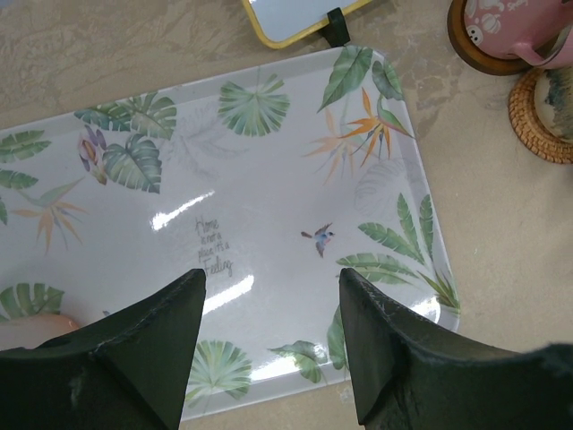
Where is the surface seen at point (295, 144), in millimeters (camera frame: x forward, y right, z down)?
(345, 4, -72)

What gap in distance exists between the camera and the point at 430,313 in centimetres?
33.4

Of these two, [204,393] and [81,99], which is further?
[81,99]

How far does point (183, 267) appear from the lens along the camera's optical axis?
33.5cm

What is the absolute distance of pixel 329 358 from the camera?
33.1cm

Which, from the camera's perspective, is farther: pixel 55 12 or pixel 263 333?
pixel 55 12

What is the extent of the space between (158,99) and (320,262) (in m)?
0.23

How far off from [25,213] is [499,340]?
1.586 ft

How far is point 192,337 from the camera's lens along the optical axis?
0.416 feet

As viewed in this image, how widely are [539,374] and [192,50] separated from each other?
394 millimetres

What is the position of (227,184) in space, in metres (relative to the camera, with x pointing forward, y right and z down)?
(0.341, -0.062, -0.032)

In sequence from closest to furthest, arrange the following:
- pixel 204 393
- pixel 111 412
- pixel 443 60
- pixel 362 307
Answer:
pixel 111 412
pixel 362 307
pixel 204 393
pixel 443 60

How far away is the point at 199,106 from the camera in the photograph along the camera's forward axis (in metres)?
0.35

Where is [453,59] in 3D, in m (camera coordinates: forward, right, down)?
(0.355, 0.167, -0.163)

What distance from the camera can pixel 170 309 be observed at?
103 mm

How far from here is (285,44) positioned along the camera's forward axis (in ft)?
1.08

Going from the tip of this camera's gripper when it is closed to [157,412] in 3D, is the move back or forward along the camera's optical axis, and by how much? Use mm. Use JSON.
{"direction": "back", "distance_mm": 55}

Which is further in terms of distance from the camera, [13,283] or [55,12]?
[55,12]

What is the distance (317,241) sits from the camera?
1.106ft

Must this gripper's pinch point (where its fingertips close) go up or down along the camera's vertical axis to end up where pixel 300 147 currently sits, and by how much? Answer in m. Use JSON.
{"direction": "up", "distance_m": 0.095}

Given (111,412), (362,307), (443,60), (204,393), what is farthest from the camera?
(443,60)

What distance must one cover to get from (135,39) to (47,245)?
0.23m

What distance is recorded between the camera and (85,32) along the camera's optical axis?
1.182 ft

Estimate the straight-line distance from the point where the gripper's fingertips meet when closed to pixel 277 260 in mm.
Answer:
188

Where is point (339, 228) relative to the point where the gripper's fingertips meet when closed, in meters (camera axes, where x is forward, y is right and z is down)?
(0.190, 0.055, -0.014)

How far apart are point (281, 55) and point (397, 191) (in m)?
0.18

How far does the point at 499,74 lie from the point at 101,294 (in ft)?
1.49
